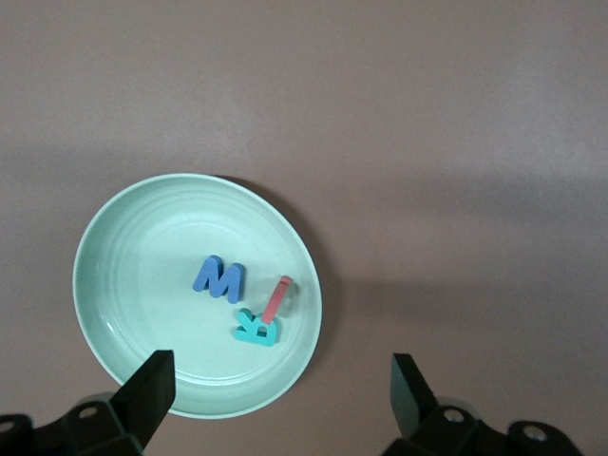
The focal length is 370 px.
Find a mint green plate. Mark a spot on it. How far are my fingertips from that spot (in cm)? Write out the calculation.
Where the fingertips would meet: pixel (283, 371), depth ≈ 16.4 cm
Mint green plate: pixel (114, 256), depth ≈ 30.2 cm
Ahead = object depth − fingertip depth = 30.2 − 16.4 = 13.8 cm
Right of the fingertips ≈ -14.9 cm
Down from the fingertips ≈ -4.2 cm
Straight-line distance = √(ahead² + right² + down²) = √(13.8² + (-14.9)² + (-4.2)²) = 20.7 cm
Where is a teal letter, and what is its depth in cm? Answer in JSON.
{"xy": [256, 330], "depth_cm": 29.8}
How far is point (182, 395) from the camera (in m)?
0.311
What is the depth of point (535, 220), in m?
0.272
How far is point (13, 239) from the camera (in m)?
0.321
